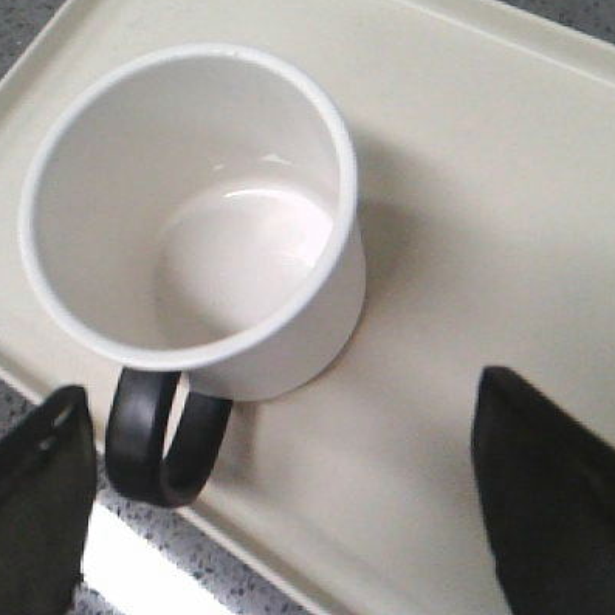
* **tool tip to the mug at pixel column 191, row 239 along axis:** 0.178 m
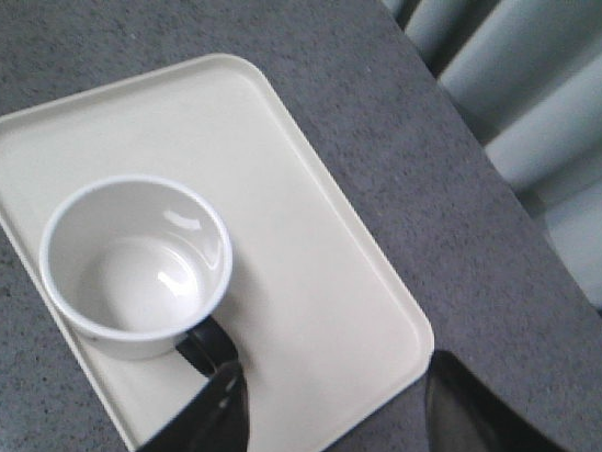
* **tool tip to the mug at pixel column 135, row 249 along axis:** 0.249 m
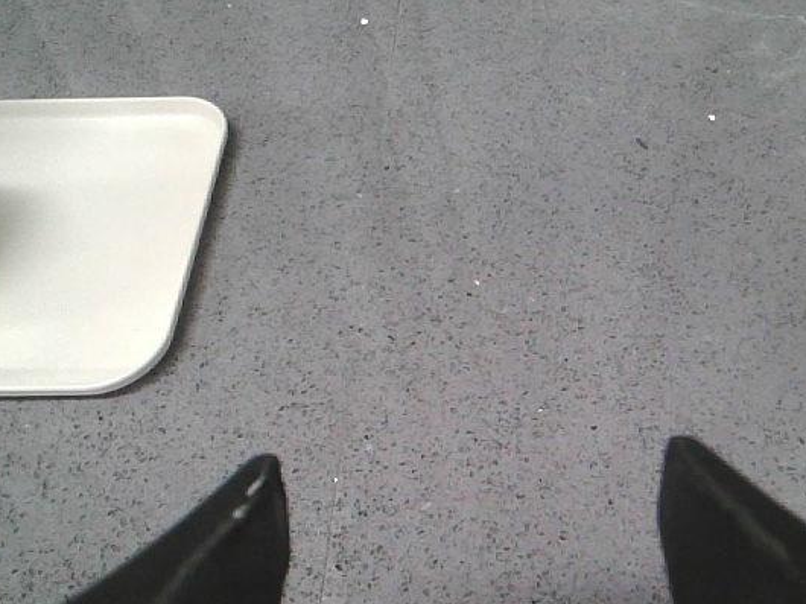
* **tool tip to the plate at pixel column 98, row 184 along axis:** 0.358 m
